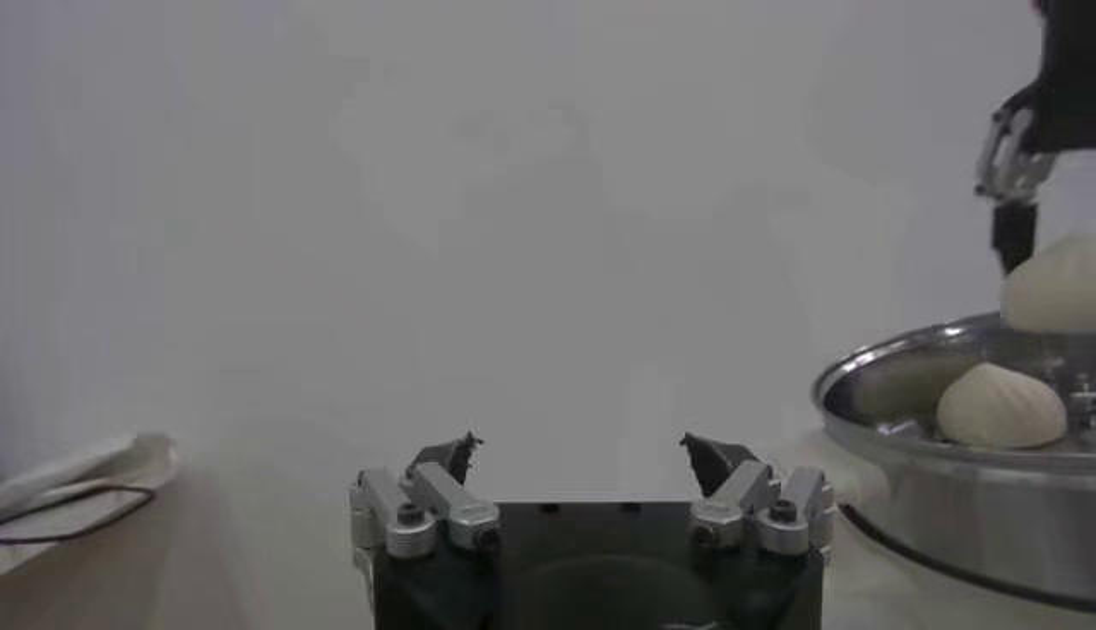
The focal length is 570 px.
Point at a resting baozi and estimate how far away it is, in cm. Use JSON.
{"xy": [1002, 406], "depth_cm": 39.6}
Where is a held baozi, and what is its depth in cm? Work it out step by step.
Location: (1054, 281)
Edges: (1048, 247), (1048, 332)
Size in pixels = 332 - 247 = 85 px
Real size ≈ 4.7 cm
Depth = focal length × real size / size in pixels = 570 × 4.7 / 85 = 31.5 cm
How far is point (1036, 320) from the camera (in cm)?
30.7
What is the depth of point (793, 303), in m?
0.643
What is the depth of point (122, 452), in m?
0.592
